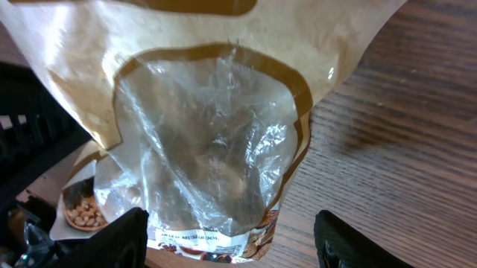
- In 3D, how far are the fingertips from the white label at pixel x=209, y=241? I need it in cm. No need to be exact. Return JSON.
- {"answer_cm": 3}
